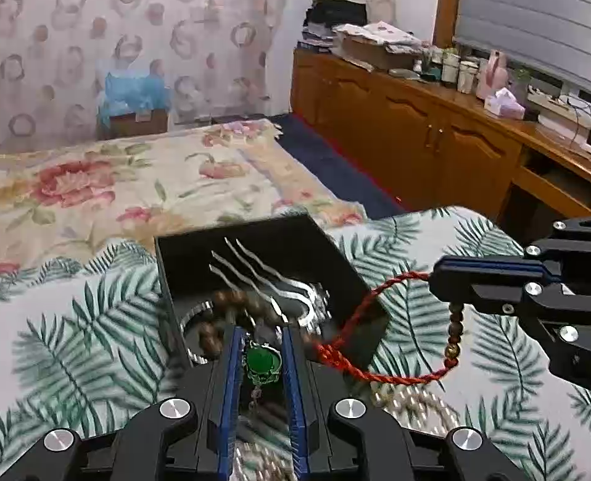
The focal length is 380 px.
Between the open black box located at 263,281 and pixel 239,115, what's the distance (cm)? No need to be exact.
About 204 centimeters
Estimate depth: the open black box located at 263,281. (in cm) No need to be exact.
About 29 centimeters
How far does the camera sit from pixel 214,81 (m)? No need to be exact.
About 1.98 meters
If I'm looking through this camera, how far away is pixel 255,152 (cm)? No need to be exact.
About 127 centimeters
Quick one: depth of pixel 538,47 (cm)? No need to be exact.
About 133 centimeters
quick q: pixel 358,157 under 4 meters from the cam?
Yes
